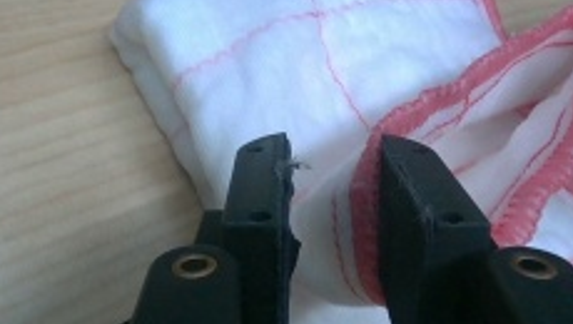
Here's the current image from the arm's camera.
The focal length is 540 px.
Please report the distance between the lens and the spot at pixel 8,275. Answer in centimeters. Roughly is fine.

around 12 centimetres

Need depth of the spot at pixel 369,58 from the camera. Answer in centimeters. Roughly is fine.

around 16 centimetres

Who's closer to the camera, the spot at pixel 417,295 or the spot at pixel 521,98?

the spot at pixel 417,295

